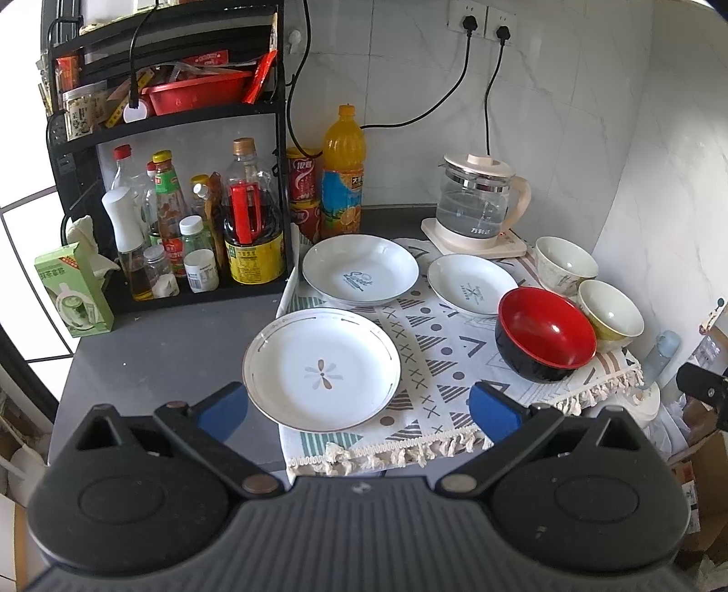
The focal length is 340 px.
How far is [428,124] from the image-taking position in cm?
64.9

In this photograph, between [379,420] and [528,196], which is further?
[528,196]

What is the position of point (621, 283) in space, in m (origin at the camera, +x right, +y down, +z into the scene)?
(0.971, -0.073, 0.981)

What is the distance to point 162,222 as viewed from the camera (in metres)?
0.483

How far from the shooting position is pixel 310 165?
592 millimetres

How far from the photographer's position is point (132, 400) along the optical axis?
1.257 ft

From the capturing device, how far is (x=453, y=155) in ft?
2.055

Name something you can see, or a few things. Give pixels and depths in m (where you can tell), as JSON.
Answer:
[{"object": "green box", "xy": [75, 291], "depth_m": 0.398}, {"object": "patterned cloth", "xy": [436, 359], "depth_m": 0.481}, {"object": "yellowish bowl", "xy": [610, 308], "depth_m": 0.528}, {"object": "white bowl", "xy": [565, 264]}, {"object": "orange juice bottle", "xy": [344, 168], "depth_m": 0.587}, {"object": "black rack", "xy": [176, 119], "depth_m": 0.369}]

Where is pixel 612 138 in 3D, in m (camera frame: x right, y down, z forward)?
(0.816, -0.530, 0.767)

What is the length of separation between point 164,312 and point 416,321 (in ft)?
1.403

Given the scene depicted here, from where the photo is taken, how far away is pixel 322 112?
0.580 metres

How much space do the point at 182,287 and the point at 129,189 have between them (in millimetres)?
202

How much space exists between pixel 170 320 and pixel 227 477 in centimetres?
52.9

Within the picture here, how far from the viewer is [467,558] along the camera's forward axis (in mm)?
39

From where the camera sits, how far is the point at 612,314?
525 millimetres

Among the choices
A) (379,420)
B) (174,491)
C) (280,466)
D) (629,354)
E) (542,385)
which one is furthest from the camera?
(629,354)

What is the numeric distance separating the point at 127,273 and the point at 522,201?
80.1 centimetres

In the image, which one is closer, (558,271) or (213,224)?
(213,224)
